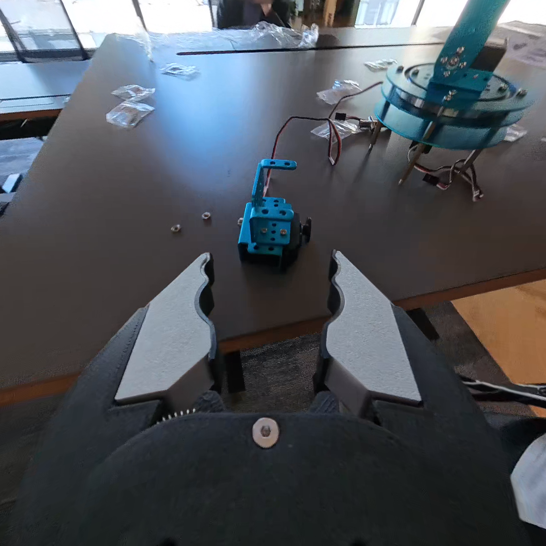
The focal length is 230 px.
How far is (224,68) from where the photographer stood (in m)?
0.417

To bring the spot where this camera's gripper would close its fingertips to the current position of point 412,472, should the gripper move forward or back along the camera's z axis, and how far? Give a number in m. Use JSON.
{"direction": "back", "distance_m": 0.109}

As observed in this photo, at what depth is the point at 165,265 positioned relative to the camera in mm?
179

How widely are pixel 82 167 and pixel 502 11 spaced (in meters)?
0.372

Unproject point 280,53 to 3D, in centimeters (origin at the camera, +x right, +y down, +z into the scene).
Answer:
(1.6, -45.6, 47.6)

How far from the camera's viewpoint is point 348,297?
0.095m

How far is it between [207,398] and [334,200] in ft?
0.689

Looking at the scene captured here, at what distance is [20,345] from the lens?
143mm

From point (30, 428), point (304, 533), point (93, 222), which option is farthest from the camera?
point (30, 428)

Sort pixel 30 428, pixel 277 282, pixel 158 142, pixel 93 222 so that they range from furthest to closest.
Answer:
pixel 30 428, pixel 158 142, pixel 93 222, pixel 277 282

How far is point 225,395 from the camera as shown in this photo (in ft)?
3.500

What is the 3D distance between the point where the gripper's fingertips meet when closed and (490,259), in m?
0.182

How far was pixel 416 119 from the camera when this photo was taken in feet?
0.671

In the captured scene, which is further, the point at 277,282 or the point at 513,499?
the point at 277,282

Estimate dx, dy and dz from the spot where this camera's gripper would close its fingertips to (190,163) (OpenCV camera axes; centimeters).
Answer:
(-9.1, -10.8, 10.1)

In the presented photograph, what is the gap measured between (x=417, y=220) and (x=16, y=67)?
8.049 ft

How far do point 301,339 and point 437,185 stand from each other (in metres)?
1.080

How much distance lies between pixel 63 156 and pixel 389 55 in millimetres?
621

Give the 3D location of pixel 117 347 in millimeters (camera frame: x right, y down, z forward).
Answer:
(-51, 24, 75)

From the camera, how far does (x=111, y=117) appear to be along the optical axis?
29.3 cm

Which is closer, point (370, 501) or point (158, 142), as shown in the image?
point (370, 501)

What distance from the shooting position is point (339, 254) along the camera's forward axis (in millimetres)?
124

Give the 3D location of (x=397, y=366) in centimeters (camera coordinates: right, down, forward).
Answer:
(3.7, 2.8, 6.8)

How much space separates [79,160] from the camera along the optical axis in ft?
0.825

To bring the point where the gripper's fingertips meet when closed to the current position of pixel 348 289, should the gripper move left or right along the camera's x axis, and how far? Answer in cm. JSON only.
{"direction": "right", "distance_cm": 3.3}

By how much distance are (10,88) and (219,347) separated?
2.076 metres

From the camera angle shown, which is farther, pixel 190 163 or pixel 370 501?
pixel 190 163
